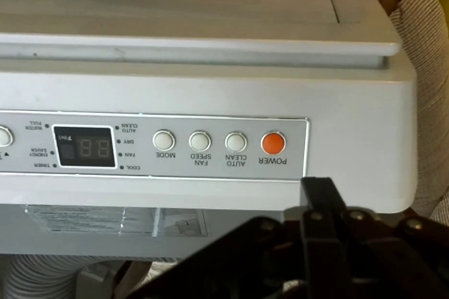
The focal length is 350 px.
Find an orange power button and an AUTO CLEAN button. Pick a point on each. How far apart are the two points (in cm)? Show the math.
Orange power button: pixel (272, 144), depth ≈ 25.3 cm
AUTO CLEAN button: pixel (236, 142), depth ≈ 25.2 cm
Difference in the image plane ≈ 2.6 cm
Depth difference = 25.3 − 25.2 = 0.1 cm
Straight-line distance = √(difference in the image plane² + depth difference²) = √(2.6² + 0.1²) = 2.6 cm
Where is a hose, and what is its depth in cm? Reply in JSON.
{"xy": [42, 292], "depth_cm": 68.0}
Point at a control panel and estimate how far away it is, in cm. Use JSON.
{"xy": [143, 141], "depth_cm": 25.2}
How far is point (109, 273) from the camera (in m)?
1.24
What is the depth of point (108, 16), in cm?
26.1
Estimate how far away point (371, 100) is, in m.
0.24
